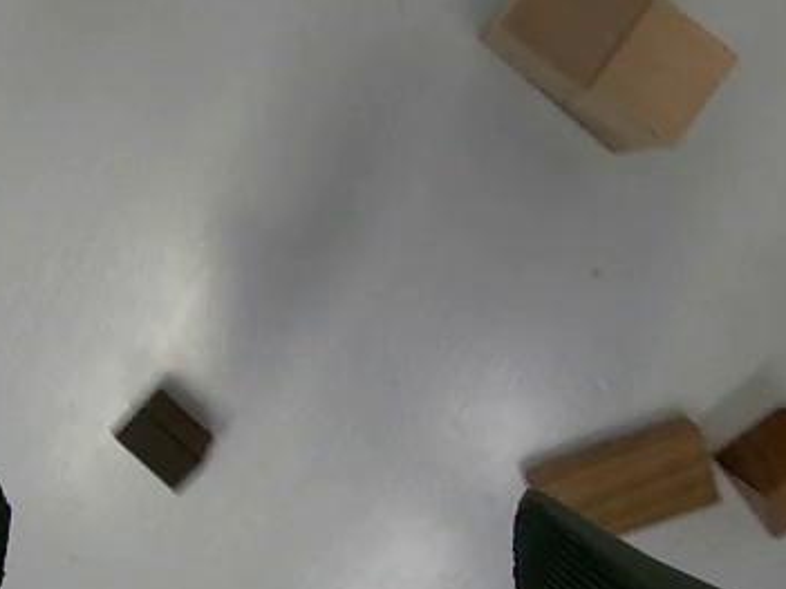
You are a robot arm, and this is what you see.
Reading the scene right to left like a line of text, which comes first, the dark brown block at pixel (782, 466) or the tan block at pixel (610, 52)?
the dark brown block

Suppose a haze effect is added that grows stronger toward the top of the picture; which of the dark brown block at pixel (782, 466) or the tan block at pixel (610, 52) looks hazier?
the tan block

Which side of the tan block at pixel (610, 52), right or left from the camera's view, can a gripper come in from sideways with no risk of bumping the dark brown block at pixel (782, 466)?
left

